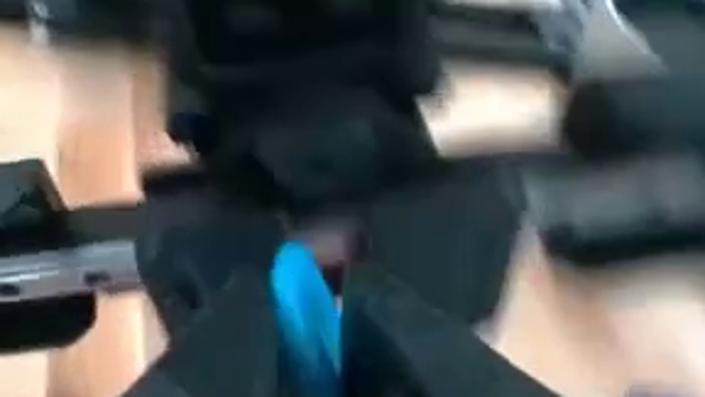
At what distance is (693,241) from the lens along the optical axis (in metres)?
0.206

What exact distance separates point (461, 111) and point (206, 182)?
43.4cm

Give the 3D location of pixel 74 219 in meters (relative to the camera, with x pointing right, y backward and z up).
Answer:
(-0.060, -0.167, -0.005)

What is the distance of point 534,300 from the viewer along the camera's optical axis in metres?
0.470

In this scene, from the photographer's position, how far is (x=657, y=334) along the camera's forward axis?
0.480m

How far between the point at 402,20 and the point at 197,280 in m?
0.066

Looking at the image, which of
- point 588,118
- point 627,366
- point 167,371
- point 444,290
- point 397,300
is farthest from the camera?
point 627,366

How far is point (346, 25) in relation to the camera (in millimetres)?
160

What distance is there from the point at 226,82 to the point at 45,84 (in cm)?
35.8

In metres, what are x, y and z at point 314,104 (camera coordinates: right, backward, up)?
(-0.009, -0.174, 0.021)

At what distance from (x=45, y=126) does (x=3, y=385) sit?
0.180 metres

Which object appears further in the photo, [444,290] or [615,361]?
[615,361]

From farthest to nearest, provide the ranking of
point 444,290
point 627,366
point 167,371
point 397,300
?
point 627,366 → point 444,290 → point 397,300 → point 167,371

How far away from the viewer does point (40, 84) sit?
1.572 feet

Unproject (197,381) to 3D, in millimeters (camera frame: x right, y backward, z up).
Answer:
(-14, -71, -16)

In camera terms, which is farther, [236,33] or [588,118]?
[588,118]

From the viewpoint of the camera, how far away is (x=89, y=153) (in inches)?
17.63

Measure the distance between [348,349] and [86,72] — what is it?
17.95 inches

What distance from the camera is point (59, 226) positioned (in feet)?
0.538

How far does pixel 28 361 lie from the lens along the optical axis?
341 mm

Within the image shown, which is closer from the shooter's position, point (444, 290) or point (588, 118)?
point (444, 290)

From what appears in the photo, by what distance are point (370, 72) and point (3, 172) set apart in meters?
0.082

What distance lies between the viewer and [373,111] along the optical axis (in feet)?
0.573
